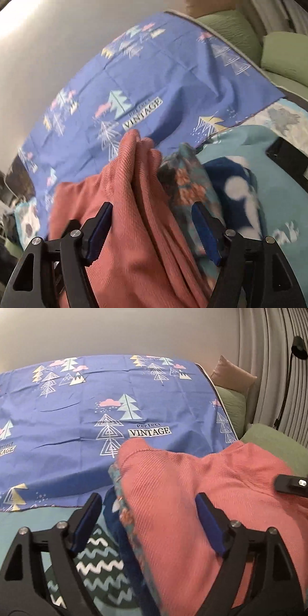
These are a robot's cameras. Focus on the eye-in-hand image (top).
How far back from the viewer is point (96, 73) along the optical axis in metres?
0.66

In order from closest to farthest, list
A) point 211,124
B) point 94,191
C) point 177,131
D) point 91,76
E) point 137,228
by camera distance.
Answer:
point 137,228 → point 94,191 → point 211,124 → point 177,131 → point 91,76

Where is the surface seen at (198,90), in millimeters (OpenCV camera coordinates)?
(151, -220, 454)

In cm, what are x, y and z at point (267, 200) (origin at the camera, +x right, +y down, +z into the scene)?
(17.1, 6.5, 16.0)

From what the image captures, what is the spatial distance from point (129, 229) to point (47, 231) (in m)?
0.81

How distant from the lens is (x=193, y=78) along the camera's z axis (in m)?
0.48

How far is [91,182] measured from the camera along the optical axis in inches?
7.19

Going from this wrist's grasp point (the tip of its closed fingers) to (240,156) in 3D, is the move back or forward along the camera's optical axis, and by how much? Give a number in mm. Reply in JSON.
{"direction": "forward", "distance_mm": 110}

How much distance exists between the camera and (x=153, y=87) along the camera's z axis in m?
0.54

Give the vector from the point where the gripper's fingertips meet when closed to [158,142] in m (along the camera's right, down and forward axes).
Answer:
(0.013, -0.083, 0.329)

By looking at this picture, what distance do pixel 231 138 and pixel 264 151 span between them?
8.1cm

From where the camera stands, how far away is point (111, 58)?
0.64 meters

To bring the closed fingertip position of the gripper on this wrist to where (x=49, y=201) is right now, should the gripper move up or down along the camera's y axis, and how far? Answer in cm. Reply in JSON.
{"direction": "down", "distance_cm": 21.5}

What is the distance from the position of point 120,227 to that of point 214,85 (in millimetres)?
515

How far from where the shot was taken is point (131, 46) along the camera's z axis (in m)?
0.61

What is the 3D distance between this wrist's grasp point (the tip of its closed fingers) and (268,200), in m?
0.18

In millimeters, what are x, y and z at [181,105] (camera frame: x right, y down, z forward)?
(89, -159, 454)

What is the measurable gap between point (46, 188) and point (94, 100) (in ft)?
2.05

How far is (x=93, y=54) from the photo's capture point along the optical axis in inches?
27.71

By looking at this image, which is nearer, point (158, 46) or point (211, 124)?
point (211, 124)

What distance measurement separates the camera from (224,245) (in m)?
0.06

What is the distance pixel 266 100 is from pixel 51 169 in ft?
3.58

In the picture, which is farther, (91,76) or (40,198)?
(40,198)

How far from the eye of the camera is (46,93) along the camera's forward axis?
75.4 centimetres

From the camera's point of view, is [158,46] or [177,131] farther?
[158,46]

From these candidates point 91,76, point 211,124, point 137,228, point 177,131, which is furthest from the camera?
point 91,76
